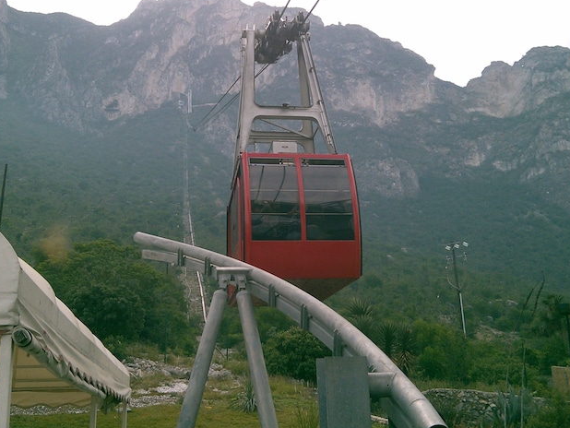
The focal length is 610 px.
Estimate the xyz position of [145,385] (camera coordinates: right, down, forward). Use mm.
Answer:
(-4764, 5831, 20911)

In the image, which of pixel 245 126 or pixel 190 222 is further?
pixel 190 222

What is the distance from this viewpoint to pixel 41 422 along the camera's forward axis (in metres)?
14.4

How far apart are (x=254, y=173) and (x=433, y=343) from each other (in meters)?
24.4

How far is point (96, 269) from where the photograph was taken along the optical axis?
3512cm

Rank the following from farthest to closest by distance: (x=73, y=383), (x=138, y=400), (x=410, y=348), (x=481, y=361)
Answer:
(x=481, y=361)
(x=410, y=348)
(x=138, y=400)
(x=73, y=383)

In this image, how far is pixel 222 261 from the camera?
7576 millimetres

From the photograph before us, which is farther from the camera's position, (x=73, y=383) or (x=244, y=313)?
(x=244, y=313)

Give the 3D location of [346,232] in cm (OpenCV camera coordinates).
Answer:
(88, 27, 885)

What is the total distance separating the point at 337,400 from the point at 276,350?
80.2ft

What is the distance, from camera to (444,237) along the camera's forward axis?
79.0 m

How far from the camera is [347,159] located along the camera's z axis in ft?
30.5

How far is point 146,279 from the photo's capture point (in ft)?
126

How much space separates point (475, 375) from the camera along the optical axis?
27848 mm

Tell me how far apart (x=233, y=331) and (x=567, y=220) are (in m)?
53.0

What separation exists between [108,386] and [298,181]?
3926 millimetres

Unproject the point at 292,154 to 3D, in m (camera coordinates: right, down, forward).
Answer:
(0.12, -0.89, 9.17)

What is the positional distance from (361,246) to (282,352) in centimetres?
1804

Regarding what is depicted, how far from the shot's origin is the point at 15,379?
23.6 ft

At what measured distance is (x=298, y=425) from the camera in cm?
1344

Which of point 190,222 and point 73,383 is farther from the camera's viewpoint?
point 190,222

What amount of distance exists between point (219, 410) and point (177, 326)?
2360cm

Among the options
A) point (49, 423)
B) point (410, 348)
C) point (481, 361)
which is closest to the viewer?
point (49, 423)
